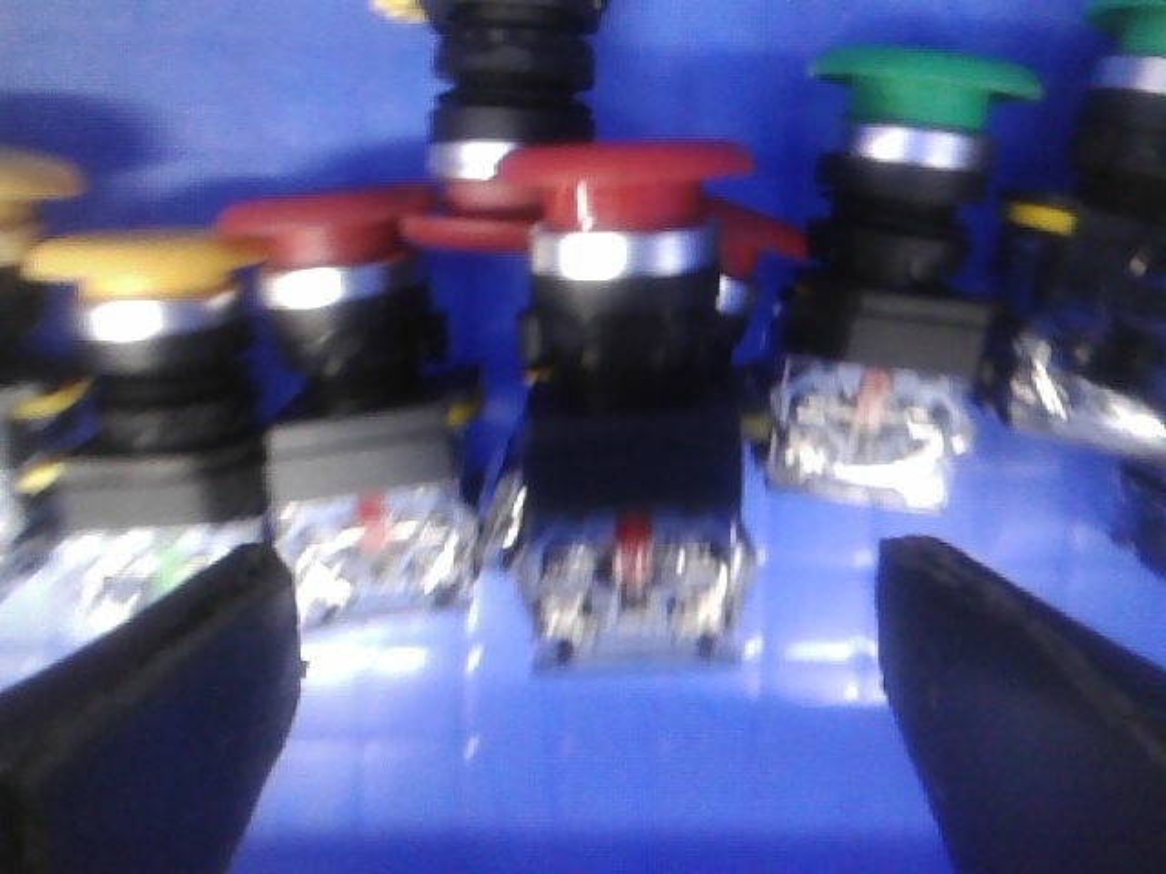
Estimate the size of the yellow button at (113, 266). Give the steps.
True size ~ 3.8 cm
Edges: (22, 269), (261, 262)
Size in the image = sqrt((261 - 22)**2 + (269 - 262)**2) = 239 px
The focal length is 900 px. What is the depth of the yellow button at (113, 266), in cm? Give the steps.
Depth = focal length * true size / size in the image = 900 * 3.8 / 239 = 14.3 cm
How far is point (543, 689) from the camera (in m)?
0.192
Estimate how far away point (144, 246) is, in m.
0.145
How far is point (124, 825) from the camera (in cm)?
7.6
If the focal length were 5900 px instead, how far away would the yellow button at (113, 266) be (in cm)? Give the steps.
Depth = focal length * true size / size in the image = 5900 * 3.8 / 239 = 93.8 cm
